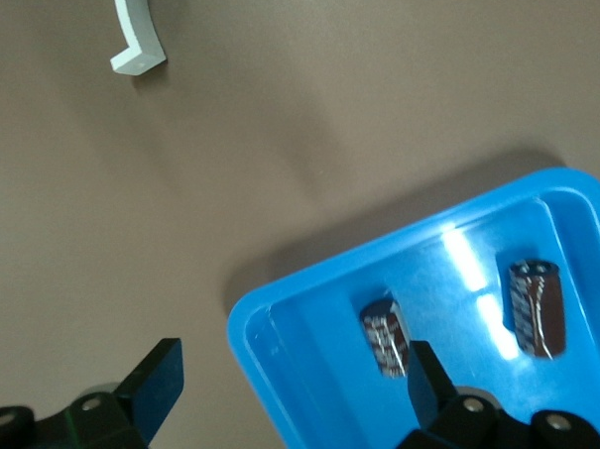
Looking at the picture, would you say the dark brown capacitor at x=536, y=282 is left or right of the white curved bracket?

right

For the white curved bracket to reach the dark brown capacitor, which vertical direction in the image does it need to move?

down

